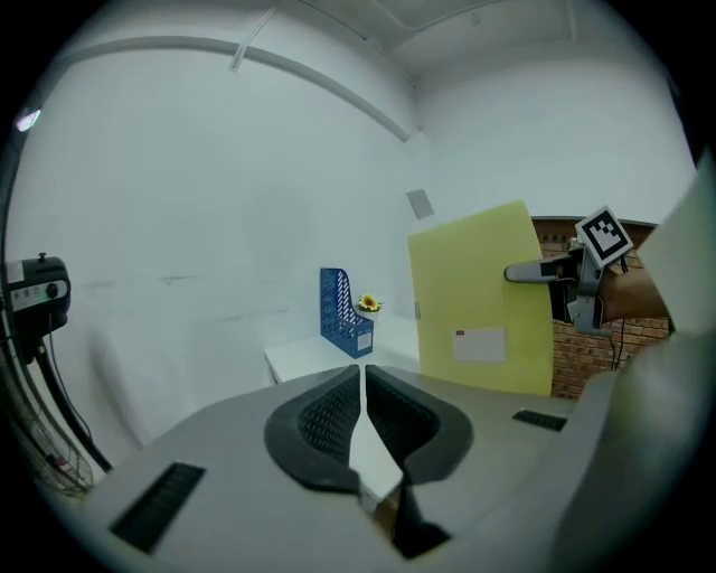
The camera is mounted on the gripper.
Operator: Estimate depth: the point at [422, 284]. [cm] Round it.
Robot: 34cm
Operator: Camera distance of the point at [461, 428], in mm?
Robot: 43mm
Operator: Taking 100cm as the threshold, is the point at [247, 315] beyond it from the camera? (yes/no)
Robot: no
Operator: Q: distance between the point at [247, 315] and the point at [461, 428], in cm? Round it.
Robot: 65cm
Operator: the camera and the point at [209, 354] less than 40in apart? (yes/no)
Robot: yes
